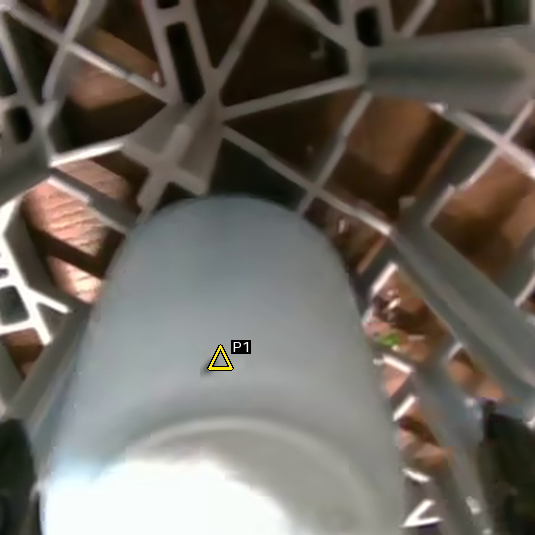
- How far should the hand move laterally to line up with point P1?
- Left 3 millimetres.
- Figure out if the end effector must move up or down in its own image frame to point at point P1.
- Up.
